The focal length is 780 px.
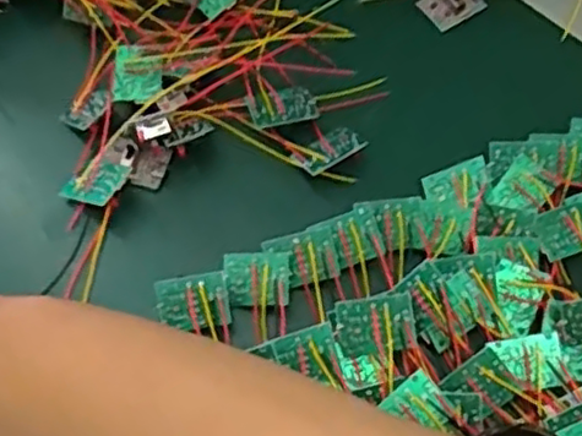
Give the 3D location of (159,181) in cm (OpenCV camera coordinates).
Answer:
(-7.0, -1.9, 42.7)

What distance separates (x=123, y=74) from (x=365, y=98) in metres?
0.135

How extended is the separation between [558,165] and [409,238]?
91 mm

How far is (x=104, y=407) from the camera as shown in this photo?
28.8cm

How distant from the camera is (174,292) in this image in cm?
38.7

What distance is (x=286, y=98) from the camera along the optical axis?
1.442 feet

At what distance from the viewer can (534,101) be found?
1.468 feet

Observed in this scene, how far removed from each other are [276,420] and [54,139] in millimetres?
244

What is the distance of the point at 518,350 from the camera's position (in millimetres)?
361

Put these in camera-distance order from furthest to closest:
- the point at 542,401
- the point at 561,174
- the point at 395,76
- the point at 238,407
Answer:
1. the point at 395,76
2. the point at 561,174
3. the point at 542,401
4. the point at 238,407

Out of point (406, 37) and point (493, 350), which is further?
point (406, 37)

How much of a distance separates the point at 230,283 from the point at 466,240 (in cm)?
12.1

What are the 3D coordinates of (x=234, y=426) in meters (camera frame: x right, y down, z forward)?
(-0.021, 0.077, 0.285)

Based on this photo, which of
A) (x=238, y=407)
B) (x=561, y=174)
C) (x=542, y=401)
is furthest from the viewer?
(x=561, y=174)

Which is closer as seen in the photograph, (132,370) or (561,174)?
(132,370)

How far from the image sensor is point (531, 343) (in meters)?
0.362

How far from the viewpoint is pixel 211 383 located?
298 millimetres

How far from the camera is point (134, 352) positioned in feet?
0.988

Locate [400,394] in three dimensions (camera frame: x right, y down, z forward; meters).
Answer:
(0.049, 0.079, 0.343)

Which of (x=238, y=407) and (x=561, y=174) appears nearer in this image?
(x=238, y=407)

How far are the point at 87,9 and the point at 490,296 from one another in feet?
0.917

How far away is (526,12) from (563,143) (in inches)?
4.17

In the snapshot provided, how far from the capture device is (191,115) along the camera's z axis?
1.403 feet
